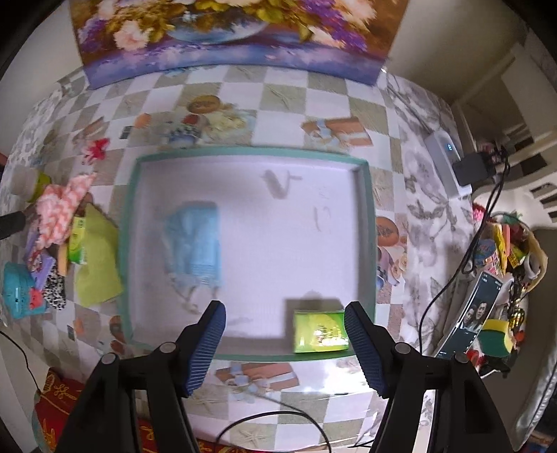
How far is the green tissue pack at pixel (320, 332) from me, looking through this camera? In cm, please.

21.2

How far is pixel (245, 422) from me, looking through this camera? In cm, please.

20.5

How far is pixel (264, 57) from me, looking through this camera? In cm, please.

28.9

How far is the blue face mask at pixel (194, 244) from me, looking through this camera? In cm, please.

22.2

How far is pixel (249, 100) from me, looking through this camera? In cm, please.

28.6

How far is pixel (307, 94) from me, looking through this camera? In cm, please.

29.4

